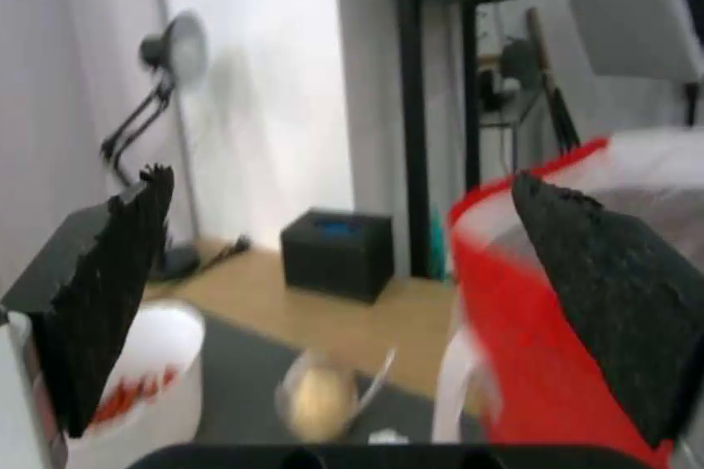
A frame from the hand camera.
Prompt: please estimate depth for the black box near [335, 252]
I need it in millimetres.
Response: 767 millimetres.

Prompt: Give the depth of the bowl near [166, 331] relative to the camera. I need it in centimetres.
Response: Somewhere near 61.5 centimetres.

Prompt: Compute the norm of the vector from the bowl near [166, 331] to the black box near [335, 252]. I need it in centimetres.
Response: I get 31.7 centimetres.

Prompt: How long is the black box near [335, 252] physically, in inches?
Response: I'd guess 9.0 inches.

